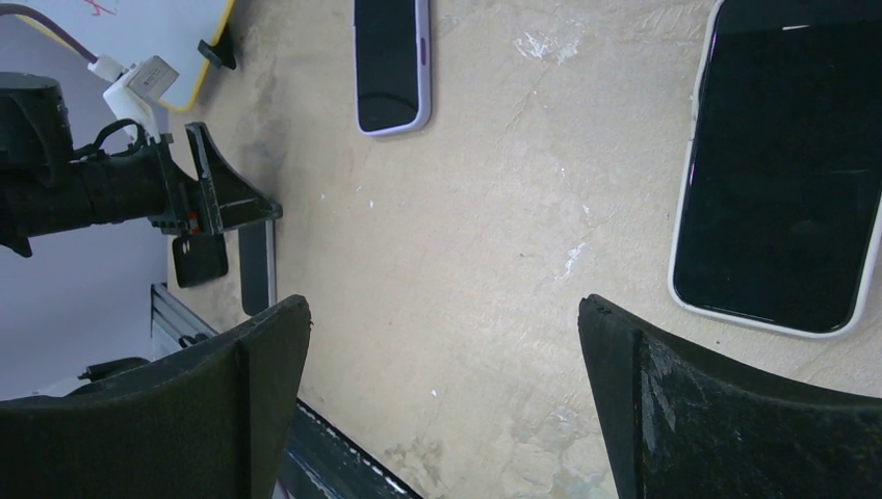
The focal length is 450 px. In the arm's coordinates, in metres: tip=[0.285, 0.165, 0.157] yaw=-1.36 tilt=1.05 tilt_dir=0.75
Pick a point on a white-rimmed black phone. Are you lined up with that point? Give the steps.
White-rimmed black phone: pixel (780, 177)
Going straight down, the gripper lands at: (615, 272)
Offset right in the picture ≈ 0.077 m
Offset up in the picture ≈ 0.047 m
Picture right, in the arm's axes = (cos(yaw), sin(yaw)) = (cos(-1.36), sin(-1.36)) = (0.209, -0.978)
Picture up, in the arm's axes = (-sin(yaw), cos(yaw)) = (0.978, 0.209)
Move = offset right × picture right + offset up × picture up = 0.077 × (0.209, -0.978) + 0.047 × (0.978, 0.209) = (0.062, -0.065) m
New position = tip + move = (0.285, 0.165) + (0.062, -0.065) = (0.347, 0.100) m
Distance to move = √(0.062² + (-0.065)²) = 0.090 m
Lined up (within 0.02 m)? 0.090 ≥ 0.02, so no
